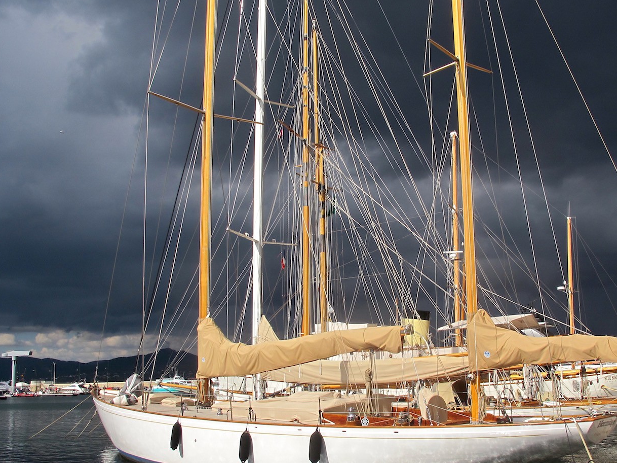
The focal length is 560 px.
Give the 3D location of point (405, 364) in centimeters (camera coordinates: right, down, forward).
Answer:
(317, 436, 1810)

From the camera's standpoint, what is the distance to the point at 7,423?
57.7 m

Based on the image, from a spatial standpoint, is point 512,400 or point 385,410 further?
point 512,400

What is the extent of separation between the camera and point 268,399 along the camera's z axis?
62.6ft

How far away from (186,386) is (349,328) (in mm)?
25369

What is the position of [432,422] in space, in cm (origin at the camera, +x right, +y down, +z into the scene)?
(343, 528, 1518)

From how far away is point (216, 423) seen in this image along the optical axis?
56.7 ft

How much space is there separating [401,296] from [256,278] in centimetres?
737

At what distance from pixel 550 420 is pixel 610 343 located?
354cm

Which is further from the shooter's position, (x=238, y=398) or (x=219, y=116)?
(x=238, y=398)

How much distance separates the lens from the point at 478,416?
1518cm

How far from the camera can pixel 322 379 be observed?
20240 millimetres

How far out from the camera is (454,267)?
63.3 ft

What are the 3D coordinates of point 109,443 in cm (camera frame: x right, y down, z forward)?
(-1214, 1299, 3467)

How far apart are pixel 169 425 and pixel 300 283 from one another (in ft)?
44.5

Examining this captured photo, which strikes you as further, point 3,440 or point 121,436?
point 3,440

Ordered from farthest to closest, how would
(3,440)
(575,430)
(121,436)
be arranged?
(3,440) > (121,436) > (575,430)

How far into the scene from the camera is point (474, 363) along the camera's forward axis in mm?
15400

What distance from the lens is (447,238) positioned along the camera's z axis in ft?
130

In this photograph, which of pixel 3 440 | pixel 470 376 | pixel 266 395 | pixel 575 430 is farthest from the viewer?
pixel 3 440

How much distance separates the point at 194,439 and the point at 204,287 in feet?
19.1

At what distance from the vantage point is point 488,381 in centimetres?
2409

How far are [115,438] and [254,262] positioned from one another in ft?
29.9
